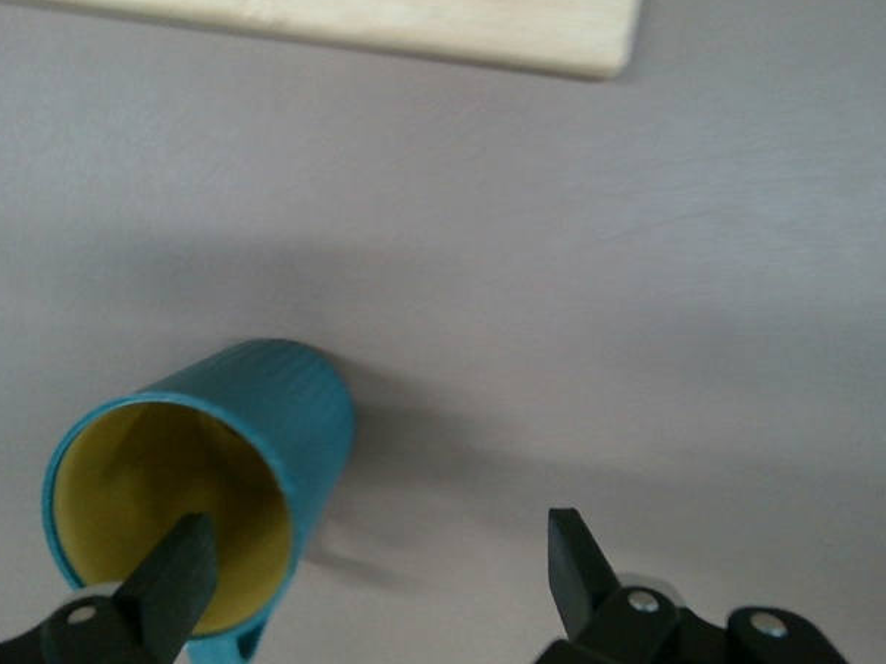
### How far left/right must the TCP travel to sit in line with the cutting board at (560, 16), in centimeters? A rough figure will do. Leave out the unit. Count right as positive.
6

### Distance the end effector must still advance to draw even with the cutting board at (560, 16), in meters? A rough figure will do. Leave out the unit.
0.07

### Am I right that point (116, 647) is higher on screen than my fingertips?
no

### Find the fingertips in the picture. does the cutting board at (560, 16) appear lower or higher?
higher

